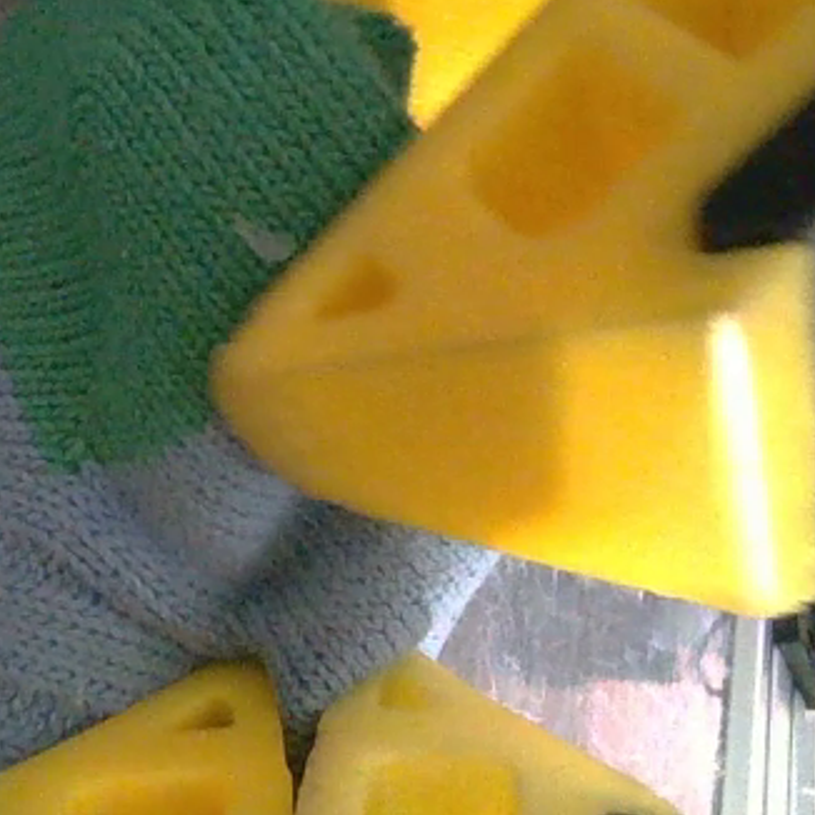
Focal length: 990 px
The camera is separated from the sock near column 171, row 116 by 7.2 cm.
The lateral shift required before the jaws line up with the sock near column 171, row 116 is 1.0 cm left.
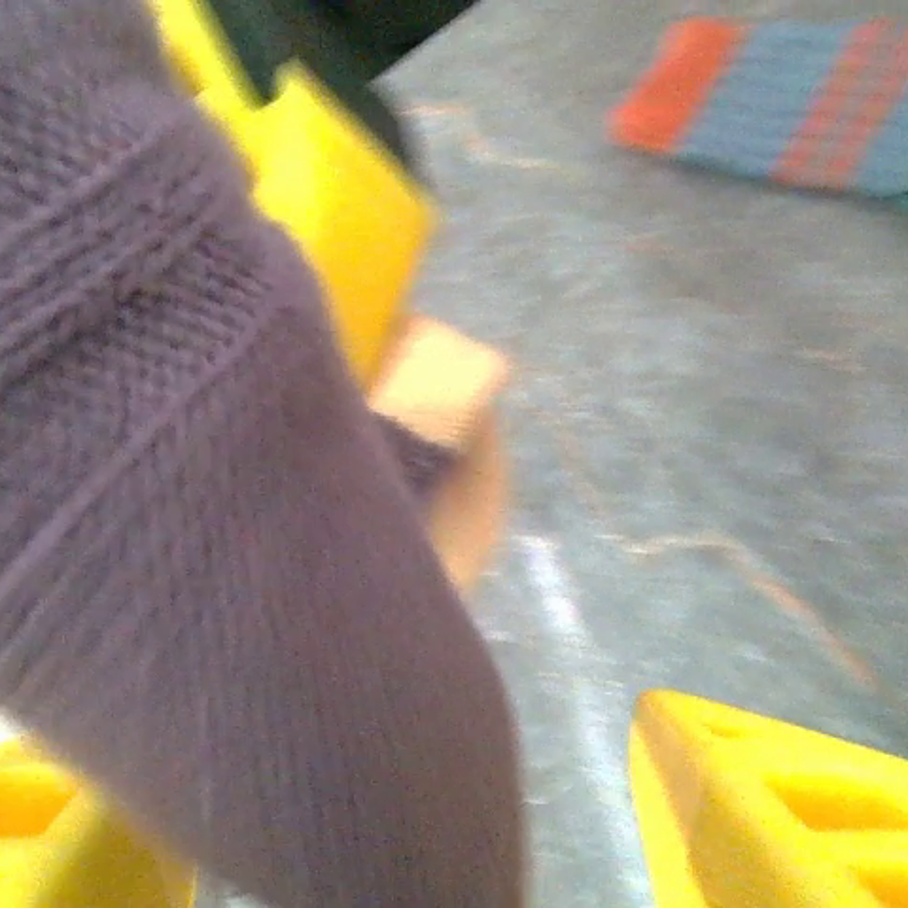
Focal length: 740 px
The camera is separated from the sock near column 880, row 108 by 32.6 cm.
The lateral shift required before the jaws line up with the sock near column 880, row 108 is 20.5 cm right.
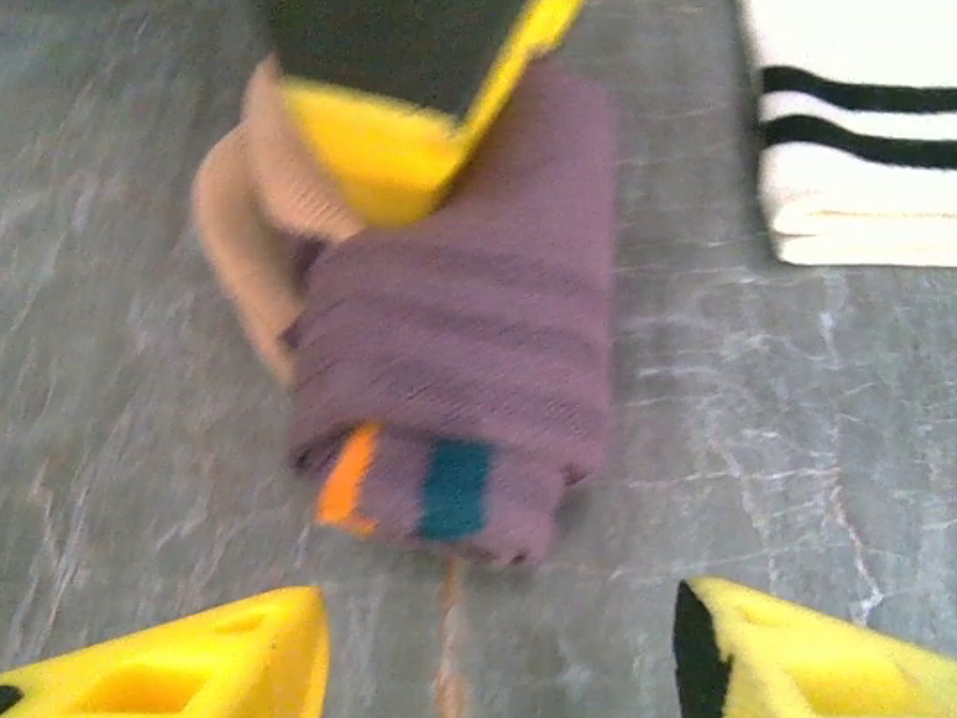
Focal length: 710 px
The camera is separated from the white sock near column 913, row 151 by 17.7 cm.
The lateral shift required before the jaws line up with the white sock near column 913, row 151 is 10.5 cm right.
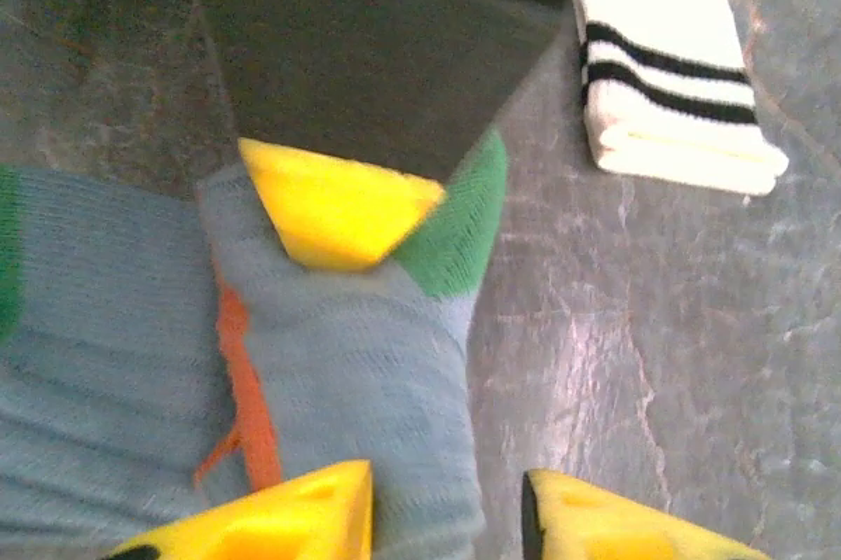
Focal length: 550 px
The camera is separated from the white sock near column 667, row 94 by 20.0 cm.
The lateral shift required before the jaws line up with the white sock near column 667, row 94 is 7.9 cm right.
